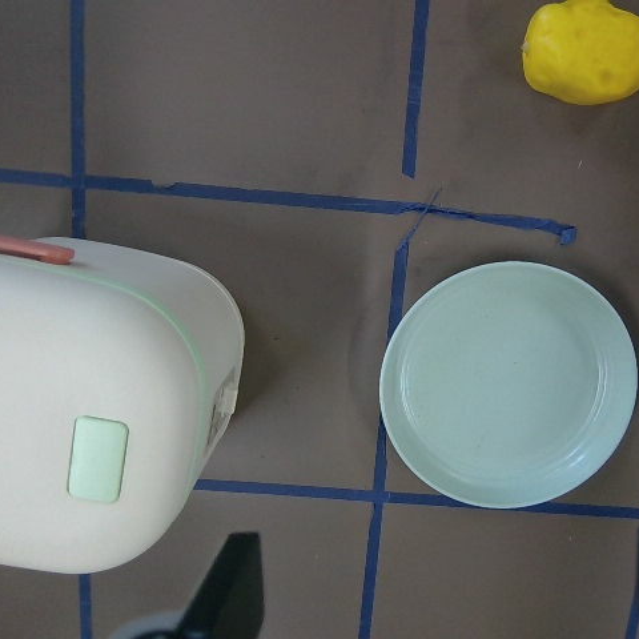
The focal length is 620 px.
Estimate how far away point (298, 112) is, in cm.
45.3
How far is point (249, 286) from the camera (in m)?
0.479
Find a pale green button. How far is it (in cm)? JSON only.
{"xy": [99, 445], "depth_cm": 30.8}
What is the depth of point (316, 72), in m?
0.448
